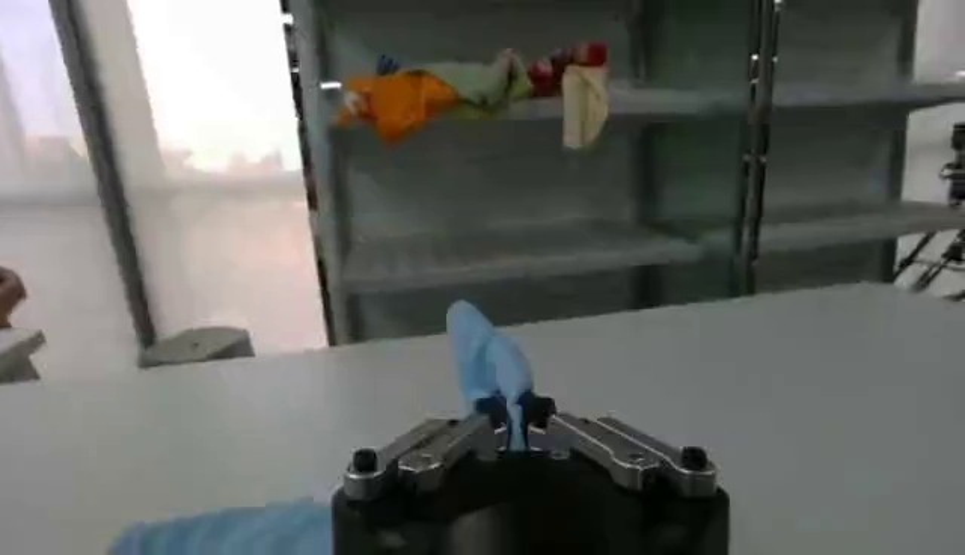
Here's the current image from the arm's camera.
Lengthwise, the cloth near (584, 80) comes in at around 17.1 cm.
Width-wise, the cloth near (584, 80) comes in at 9.7 cm.
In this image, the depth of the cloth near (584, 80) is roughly 109.2 cm.
